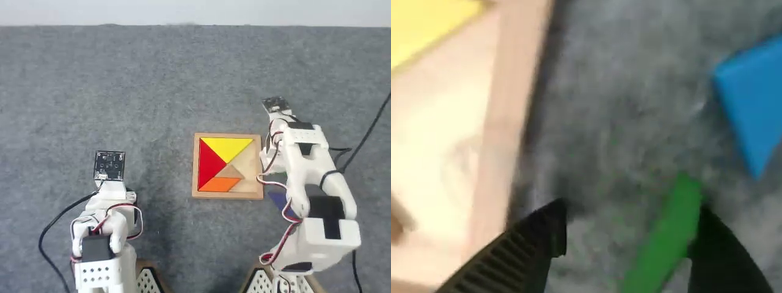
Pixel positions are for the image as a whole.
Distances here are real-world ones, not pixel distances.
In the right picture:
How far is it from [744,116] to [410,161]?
0.10m

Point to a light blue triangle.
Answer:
(771,87)

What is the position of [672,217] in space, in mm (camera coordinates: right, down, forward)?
(26, 22, 109)

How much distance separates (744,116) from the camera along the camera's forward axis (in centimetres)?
9.9

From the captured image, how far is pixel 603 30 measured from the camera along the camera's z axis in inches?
3.86

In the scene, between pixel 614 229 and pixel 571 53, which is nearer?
pixel 571 53

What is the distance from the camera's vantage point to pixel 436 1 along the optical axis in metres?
0.09

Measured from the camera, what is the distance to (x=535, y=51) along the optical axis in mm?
94

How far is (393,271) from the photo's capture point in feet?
0.43

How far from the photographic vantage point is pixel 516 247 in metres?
0.10

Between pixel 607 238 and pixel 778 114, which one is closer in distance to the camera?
pixel 778 114

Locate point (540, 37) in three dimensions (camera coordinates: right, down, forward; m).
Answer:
(-0.012, -0.028, 0.093)

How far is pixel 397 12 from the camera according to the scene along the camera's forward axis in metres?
0.09

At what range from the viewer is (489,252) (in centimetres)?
10.0

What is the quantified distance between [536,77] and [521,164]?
0.03 meters

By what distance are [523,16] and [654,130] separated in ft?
0.16

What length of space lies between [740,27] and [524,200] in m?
0.08
